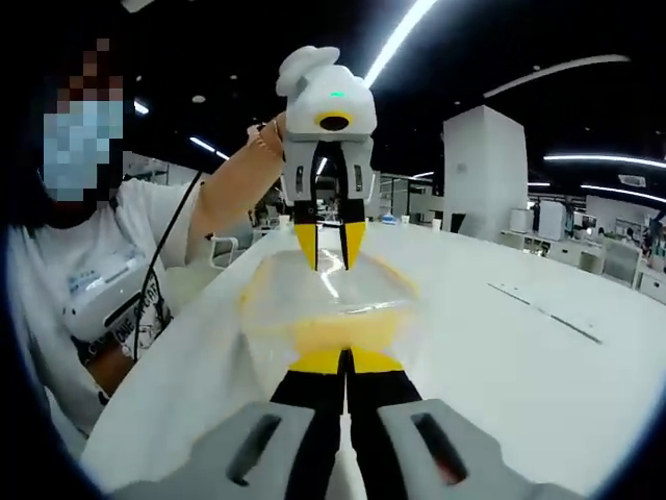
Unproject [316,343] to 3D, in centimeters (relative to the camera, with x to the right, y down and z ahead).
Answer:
(-1.8, 5.5, 12.7)

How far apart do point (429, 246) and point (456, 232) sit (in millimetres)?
2247

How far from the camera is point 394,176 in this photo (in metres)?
5.33

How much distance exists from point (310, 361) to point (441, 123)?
433.7cm

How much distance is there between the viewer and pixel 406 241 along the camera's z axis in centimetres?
95.9

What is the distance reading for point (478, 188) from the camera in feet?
8.37

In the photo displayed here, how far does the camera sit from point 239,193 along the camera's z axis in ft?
0.92

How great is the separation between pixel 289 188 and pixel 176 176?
19.297 ft

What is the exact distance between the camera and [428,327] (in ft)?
0.83

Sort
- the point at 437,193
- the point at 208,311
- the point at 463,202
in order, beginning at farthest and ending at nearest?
the point at 437,193 > the point at 463,202 > the point at 208,311

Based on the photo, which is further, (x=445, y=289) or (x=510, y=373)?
(x=445, y=289)

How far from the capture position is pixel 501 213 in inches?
95.52

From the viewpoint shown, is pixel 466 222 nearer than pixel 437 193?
Yes

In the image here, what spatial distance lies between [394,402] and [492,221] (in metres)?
3.08

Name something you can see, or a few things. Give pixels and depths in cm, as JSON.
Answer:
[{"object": "yellow latch", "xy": [338, 333], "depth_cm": 13.1}]

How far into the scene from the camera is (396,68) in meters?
1.97

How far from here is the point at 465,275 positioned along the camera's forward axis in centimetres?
46.4

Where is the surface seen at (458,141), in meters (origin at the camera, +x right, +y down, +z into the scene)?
(1.781, -1.789, 2.816)
